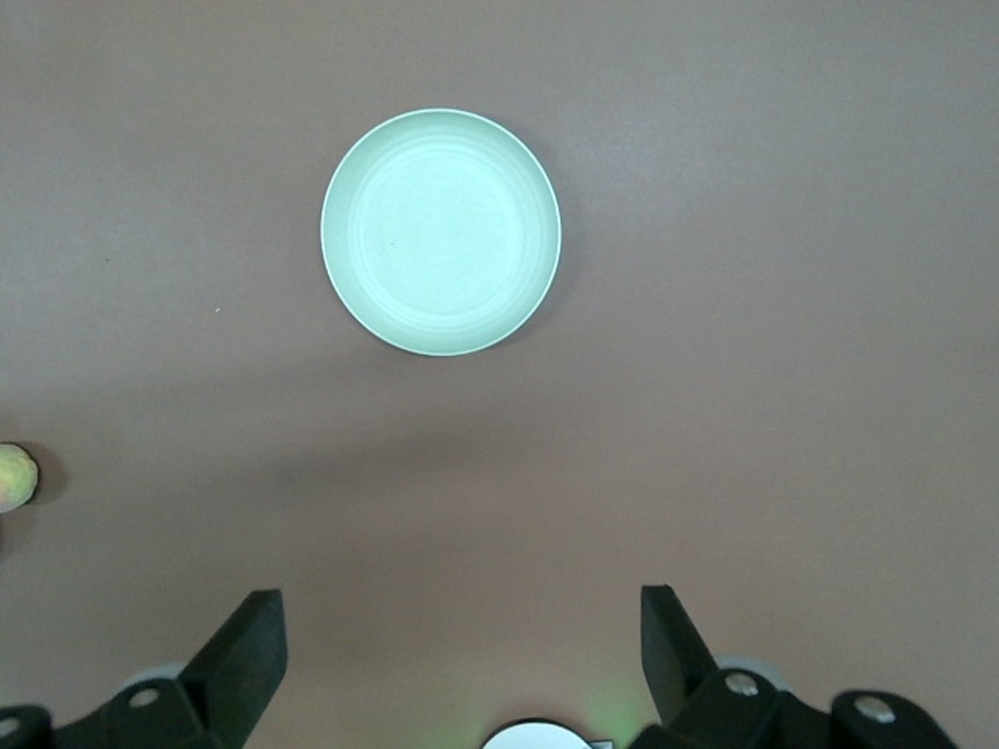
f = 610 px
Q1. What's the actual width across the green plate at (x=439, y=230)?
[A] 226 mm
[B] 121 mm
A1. A

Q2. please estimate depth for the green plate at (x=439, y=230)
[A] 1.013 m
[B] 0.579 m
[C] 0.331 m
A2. B

